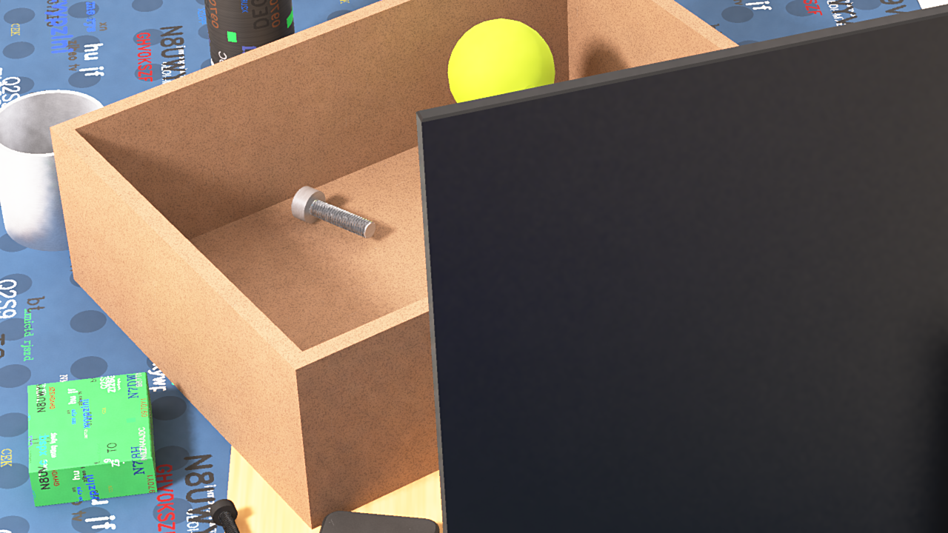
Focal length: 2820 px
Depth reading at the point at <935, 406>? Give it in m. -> Roughly 1.31 meters.
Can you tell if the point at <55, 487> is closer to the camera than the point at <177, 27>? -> Yep.
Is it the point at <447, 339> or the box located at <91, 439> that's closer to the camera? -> The point at <447, 339>.
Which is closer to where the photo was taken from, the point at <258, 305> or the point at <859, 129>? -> The point at <859, 129>.
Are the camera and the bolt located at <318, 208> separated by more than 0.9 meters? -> Yep.
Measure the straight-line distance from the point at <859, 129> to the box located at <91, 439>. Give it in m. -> Roughly 0.63 meters.
